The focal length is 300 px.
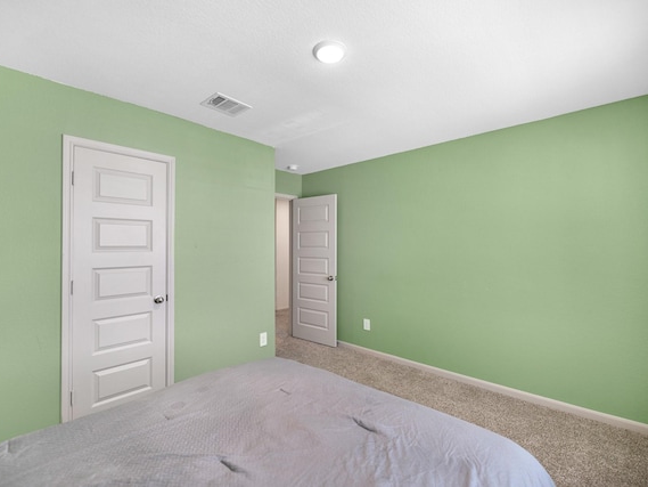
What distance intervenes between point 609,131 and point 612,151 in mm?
154

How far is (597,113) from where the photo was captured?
2.53 m

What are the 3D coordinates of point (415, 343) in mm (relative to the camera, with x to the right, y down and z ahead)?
(1032, 1149, 3542)

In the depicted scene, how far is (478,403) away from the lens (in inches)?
108

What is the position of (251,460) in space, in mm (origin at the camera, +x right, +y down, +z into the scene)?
(-252, 738, 1028)

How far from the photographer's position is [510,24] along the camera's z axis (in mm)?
1611

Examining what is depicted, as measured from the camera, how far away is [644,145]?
2363 mm

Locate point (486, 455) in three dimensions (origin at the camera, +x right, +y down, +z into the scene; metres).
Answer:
(0.56, 0.74, 1.09)

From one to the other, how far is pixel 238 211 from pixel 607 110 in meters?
3.24

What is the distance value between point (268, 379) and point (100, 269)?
1568 millimetres

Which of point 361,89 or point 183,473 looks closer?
point 183,473

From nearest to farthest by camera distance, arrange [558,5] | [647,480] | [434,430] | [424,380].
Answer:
[434,430] → [558,5] → [647,480] → [424,380]

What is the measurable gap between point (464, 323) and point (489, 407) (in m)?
0.79

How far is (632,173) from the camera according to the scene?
2398 millimetres

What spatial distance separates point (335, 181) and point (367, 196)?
59 centimetres

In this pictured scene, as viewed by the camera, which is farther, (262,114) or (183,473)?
(262,114)

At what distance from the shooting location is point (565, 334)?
8.68 feet

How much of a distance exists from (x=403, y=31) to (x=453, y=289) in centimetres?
248

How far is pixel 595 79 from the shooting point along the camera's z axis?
2137 millimetres

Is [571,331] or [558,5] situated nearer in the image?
[558,5]

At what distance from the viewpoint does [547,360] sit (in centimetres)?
272

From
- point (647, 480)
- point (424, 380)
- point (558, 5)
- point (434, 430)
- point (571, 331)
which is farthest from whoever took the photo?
point (424, 380)

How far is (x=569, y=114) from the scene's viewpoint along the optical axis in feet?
8.66
